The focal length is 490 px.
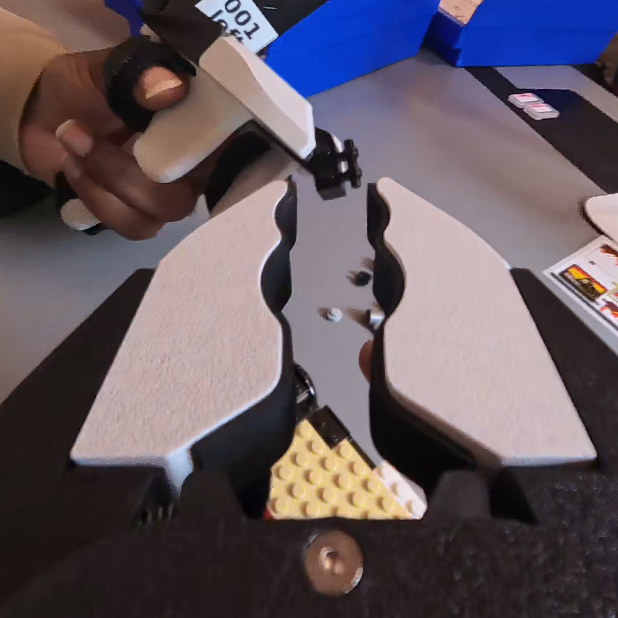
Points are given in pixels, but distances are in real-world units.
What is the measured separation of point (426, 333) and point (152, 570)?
0.160ft

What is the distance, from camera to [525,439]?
2.67 inches

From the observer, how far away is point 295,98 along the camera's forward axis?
15.0 centimetres

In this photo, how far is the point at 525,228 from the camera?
35.8 centimetres

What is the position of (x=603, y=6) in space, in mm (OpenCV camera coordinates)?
(372, -380, 538)

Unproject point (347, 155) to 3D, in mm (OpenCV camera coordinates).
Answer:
(12, -48, 146)

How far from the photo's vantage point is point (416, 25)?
48.3cm

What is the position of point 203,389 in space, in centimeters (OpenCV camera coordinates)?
(-1.5, 1.1, 7.6)

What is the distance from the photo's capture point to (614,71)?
2215mm

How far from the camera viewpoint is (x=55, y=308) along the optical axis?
0.251 meters

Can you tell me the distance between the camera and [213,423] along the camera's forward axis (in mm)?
71

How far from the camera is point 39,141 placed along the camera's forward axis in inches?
9.21

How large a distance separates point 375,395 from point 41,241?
0.843ft

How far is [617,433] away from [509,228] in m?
0.316

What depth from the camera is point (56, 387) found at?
0.253 feet
